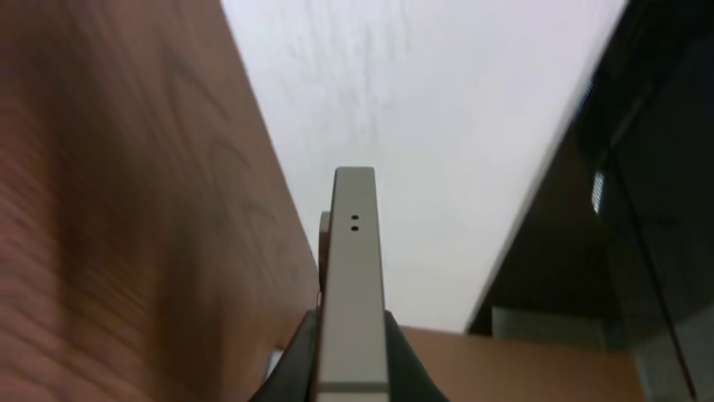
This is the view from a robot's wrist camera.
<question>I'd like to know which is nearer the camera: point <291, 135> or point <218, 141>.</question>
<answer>Point <218, 141></answer>
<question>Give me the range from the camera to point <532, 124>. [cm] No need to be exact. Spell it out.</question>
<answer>Forty-one centimetres</answer>
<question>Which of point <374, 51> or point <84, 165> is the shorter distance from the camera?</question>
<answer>Point <84, 165></answer>
